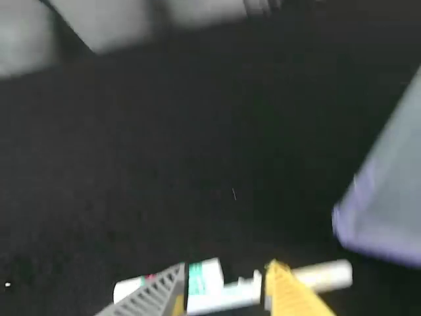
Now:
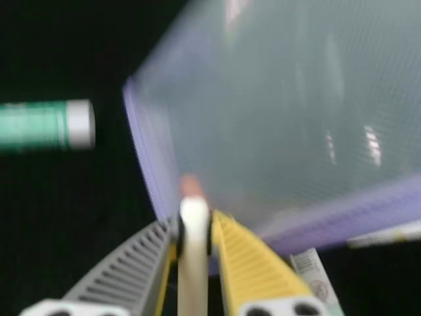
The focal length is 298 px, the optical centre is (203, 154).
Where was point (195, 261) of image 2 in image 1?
out of view
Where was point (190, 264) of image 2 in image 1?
out of view
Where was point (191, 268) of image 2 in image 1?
out of view
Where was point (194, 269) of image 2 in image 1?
out of view
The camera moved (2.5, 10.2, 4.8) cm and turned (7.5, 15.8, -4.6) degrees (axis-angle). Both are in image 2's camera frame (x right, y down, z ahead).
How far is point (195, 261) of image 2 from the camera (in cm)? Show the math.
Match in image 1: out of view, so can't triangulate
Estimated depth ≈ 11.5 cm
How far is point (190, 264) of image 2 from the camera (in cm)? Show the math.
Match in image 1: out of view, so can't triangulate
Estimated depth ≈ 11.5 cm
